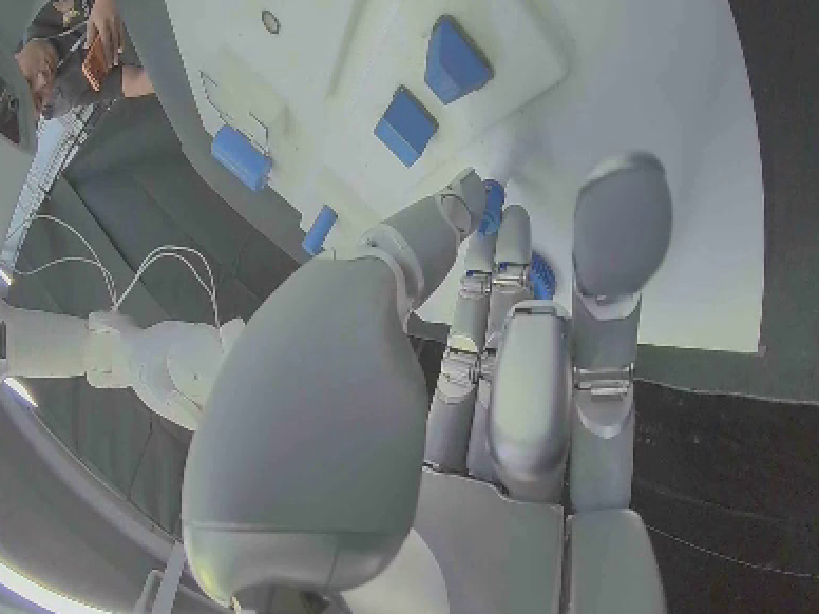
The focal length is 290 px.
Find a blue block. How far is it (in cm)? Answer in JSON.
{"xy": [454, 66], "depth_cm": 7.8}
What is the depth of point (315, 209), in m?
0.291
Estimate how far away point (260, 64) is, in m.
0.145
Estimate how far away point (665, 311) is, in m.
0.119
